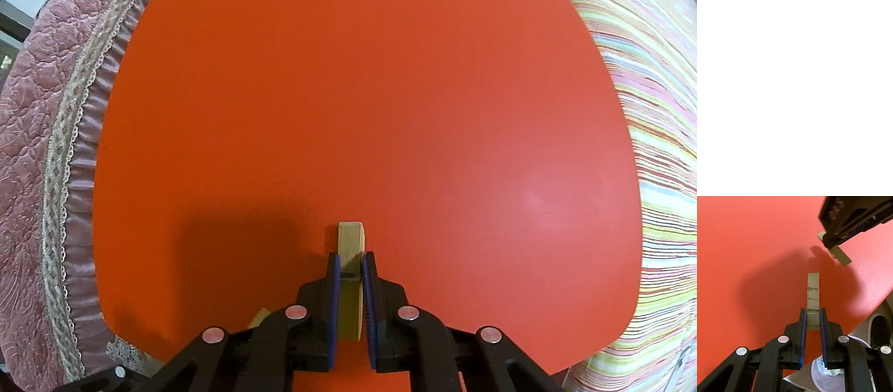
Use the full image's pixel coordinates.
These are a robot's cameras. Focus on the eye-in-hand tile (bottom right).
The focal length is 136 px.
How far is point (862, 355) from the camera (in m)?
0.062
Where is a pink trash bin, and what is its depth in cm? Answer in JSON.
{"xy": [833, 380], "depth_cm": 44.0}
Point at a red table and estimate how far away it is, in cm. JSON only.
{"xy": [734, 241], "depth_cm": 19.5}
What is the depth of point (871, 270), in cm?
17.8
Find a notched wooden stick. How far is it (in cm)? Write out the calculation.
Location: (813, 292)
Edges: (813, 272), (813, 330)
Size in the image = 330 - 272 = 58 px
Real size ≈ 5.9 cm
Depth = focal length × real size / size in the image = 136 × 5.9 / 58 = 13.8 cm
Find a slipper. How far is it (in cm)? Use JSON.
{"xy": [878, 329], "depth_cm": 55.5}
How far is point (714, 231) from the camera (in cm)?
20.7
